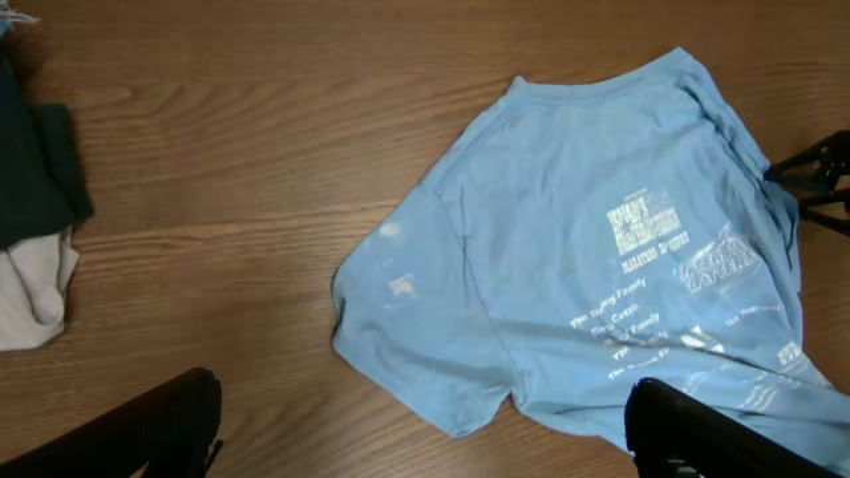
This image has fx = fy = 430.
Prompt: To place the dark cloth @ (32,173) at the horizontal centre of the image, should we move it left or right?
Response: Right

Prompt: Would the white cloth @ (32,287) need to travel left to come in line with the gripper, which stays still? Reply YES or NO.
Response: NO

Prompt: Does the white cloth @ (32,287) need to move down or up in the image so that it reaches the dark cloth @ (32,173)?
Response: Up

Prompt: Does pushing the gripper 250 mm ahead make its fingertips undershoot the white cloth @ (32,287)? Reply YES or NO.
Response: NO

